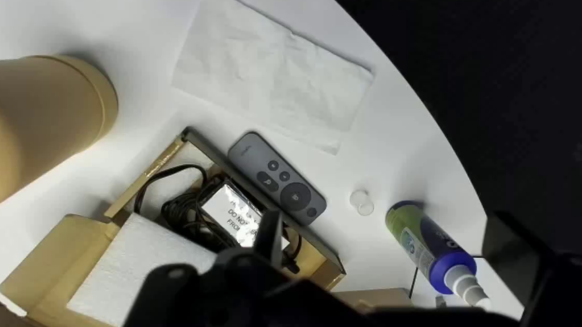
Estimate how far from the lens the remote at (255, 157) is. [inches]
18 inches or so.
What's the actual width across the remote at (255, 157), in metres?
roughly 0.04 metres
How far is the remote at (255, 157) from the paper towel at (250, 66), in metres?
Looks like 0.10 metres.
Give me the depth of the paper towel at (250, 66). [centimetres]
Roughly 42 centimetres.
